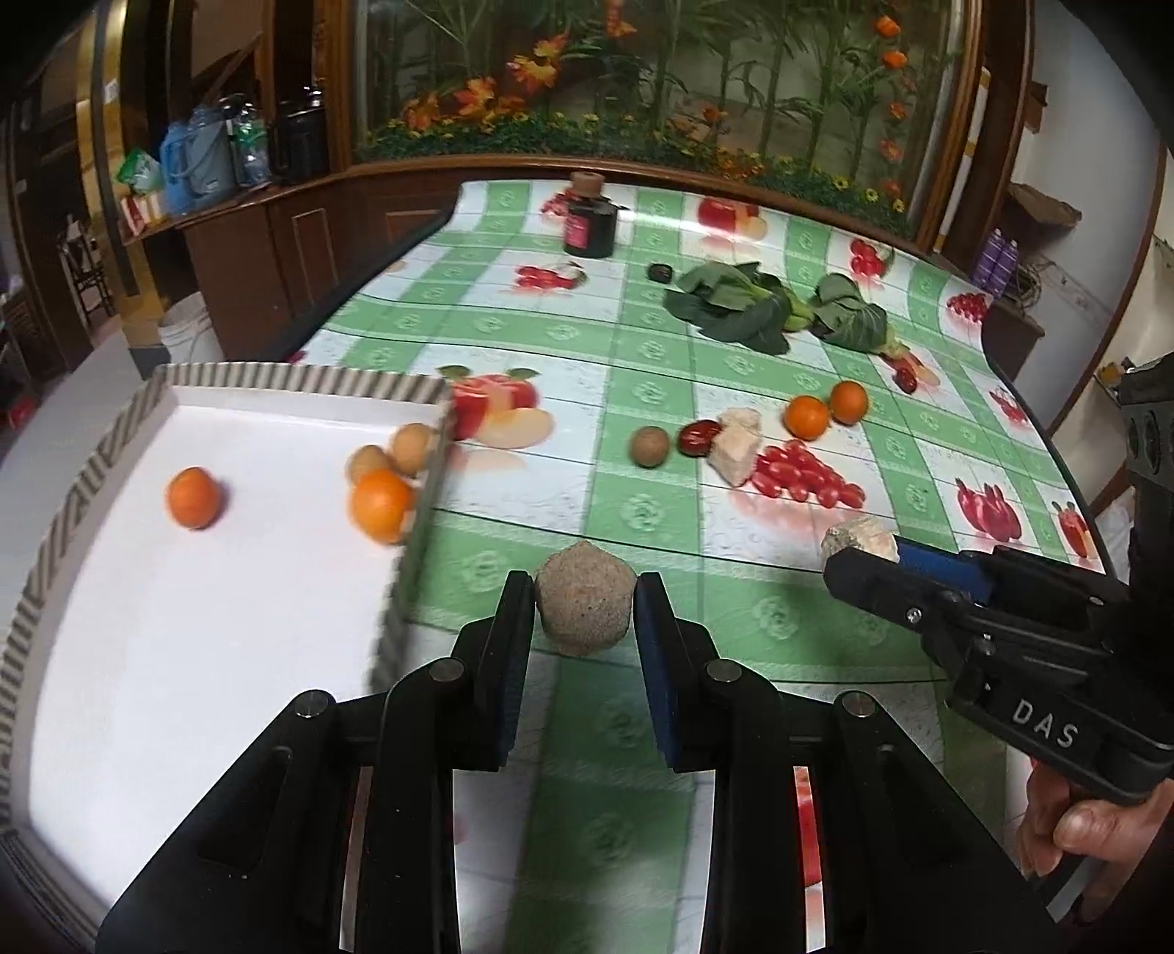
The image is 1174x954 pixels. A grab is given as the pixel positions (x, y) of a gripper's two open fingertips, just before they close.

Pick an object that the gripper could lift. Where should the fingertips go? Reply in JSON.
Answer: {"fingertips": [[611, 429], [680, 486]]}

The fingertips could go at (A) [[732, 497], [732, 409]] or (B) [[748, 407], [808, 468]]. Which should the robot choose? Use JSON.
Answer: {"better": "A", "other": "misses"}

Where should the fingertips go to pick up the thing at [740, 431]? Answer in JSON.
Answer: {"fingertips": [[696, 415], [762, 488]]}

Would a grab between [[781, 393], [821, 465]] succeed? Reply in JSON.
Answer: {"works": true}

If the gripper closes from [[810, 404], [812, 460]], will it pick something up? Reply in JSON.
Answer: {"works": true}

